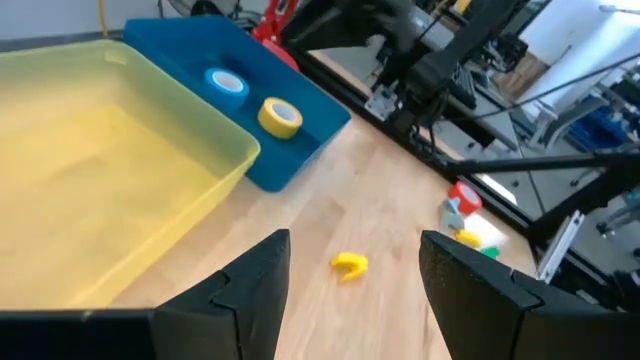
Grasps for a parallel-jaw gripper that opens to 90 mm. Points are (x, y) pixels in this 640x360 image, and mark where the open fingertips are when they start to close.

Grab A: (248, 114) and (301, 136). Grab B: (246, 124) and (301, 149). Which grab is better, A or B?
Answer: A

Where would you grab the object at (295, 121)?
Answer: [[252, 109], [301, 136]]

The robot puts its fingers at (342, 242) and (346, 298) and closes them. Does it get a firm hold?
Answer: Yes

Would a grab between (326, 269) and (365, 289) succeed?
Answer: No

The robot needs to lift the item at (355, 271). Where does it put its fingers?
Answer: [[327, 258], [365, 275]]

